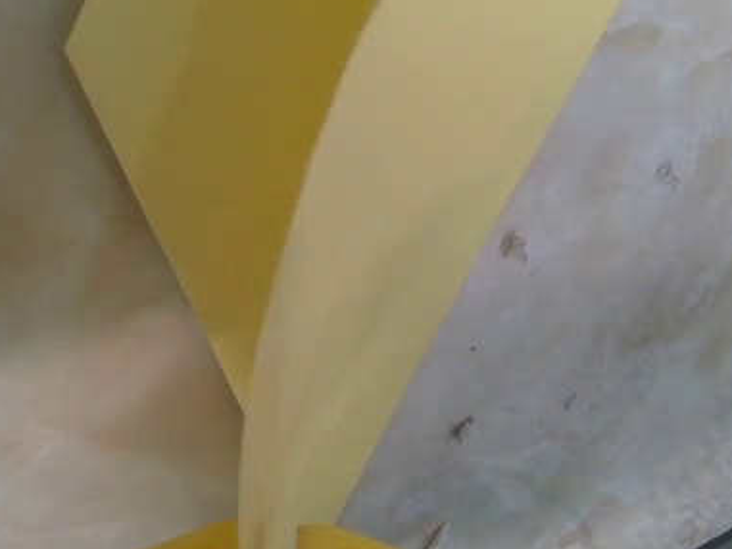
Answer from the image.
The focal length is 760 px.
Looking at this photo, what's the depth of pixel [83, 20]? Approx. 3.2 inches.
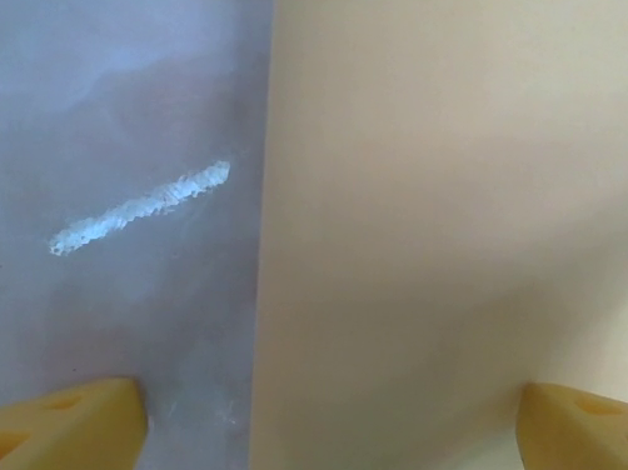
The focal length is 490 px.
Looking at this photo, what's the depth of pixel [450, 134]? Approx. 3.4 inches.
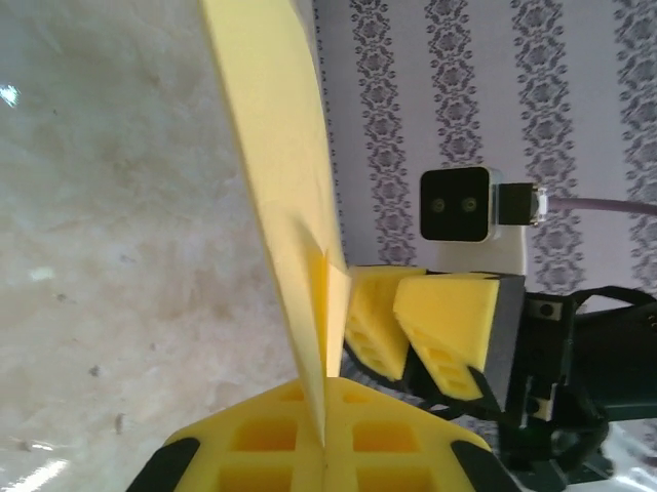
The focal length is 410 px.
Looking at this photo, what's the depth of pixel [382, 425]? Approx. 2.8 inches.
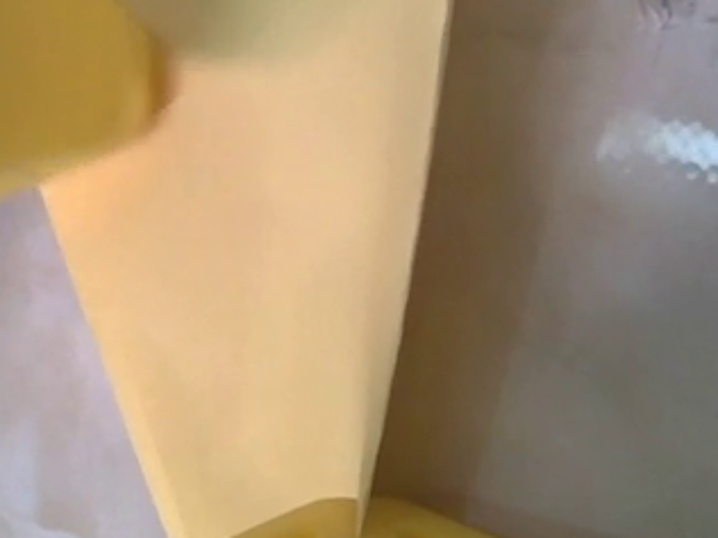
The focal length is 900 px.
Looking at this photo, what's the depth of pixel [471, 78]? Approx. 3.4 inches.
